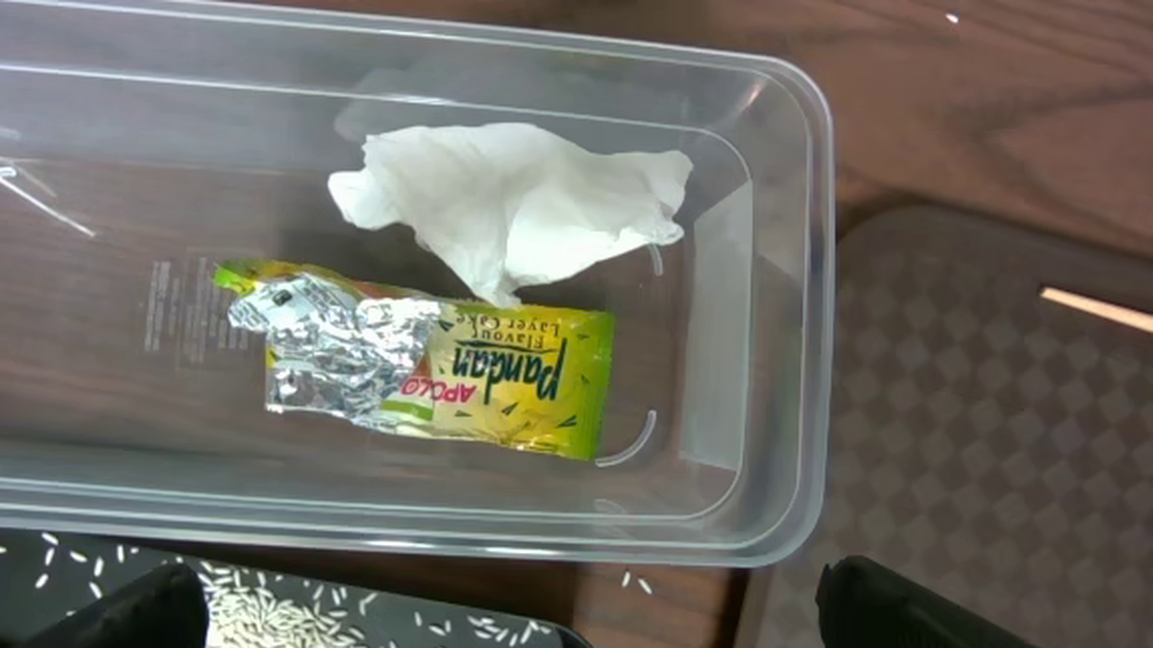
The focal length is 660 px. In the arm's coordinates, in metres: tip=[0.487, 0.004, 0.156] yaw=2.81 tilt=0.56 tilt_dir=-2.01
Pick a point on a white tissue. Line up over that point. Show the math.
White tissue: pixel (524, 208)
Spot straight below the gripper: (492, 528)
Gap right in the image ≈ 0.010 m
Gap up in the image ≈ 0.094 m
Image right, in the arm's axes = (cos(yaw), sin(yaw)) = (cos(2.81), sin(2.81)) = (-0.946, 0.326)
Image up, in the arm's axes = (-sin(yaw), cos(yaw)) = (-0.326, -0.946)
Move = gap right × image right + gap up × image up = 0.010 × (-0.946, 0.326) + 0.094 × (-0.326, -0.946) = (-0.040, -0.086) m
Target = tip + move = (0.487, 0.004) + (-0.040, -0.086) = (0.447, -0.082) m
Distance to move = √((-0.040)² + (-0.086)²) = 0.095 m
Already lined up (within 0.02 m)? 0.095 ≥ 0.02, so no
